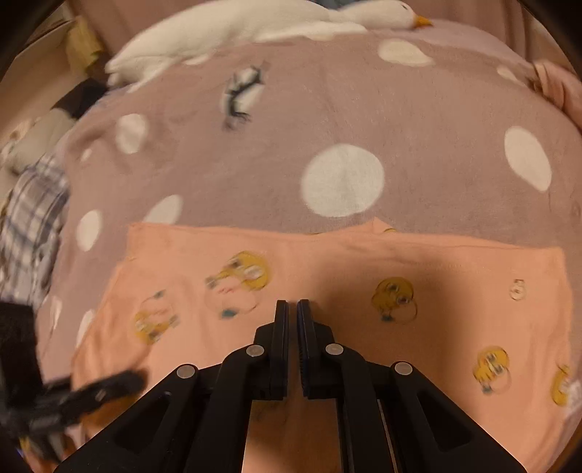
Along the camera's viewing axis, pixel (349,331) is 115 mm out.
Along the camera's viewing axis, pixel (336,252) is 138 mm out.
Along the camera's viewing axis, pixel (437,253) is 115 mm out.
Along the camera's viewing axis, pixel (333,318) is 121 mm out.
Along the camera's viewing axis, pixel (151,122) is 243 mm out.
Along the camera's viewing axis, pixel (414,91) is 149 mm out.
